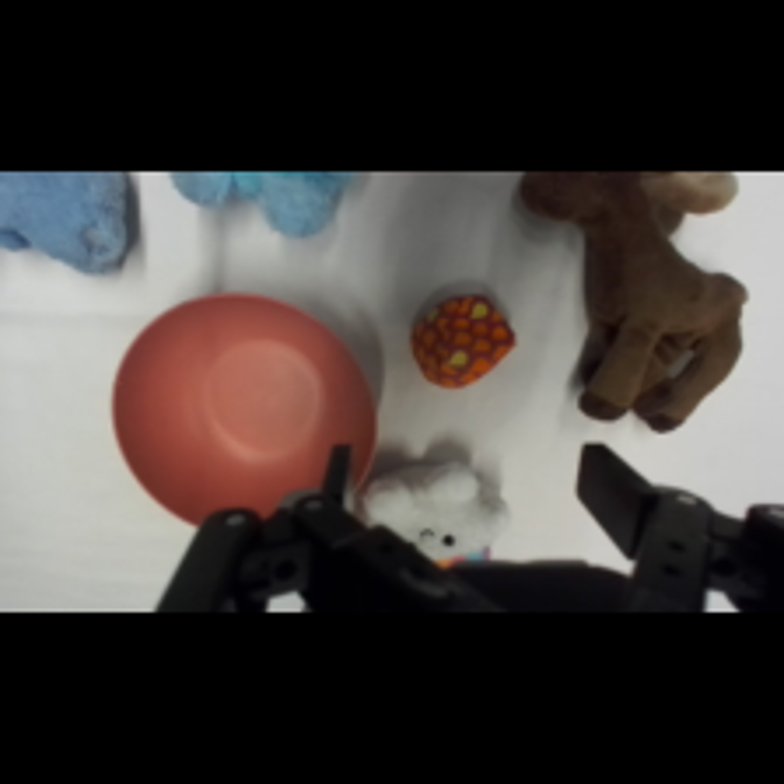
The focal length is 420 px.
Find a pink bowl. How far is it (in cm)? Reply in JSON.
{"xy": [243, 407], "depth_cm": 34.2}
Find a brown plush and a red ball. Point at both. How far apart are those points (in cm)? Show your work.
Brown plush: pixel (649, 299), depth ≈ 27.2 cm
Red ball: pixel (463, 337), depth ≈ 29.1 cm
Difference across the image ≈ 11.8 cm
Depth difference = 29.1 − 27.2 = 1.9 cm
Total distance = √(difference across the image² + depth difference²) = √(11.8² + 1.9²) = 12.0 cm
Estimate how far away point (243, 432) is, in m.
0.35
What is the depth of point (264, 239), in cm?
31.1
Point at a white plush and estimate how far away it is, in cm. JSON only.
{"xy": [428, 498], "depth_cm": 31.6}
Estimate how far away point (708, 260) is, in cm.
32.2
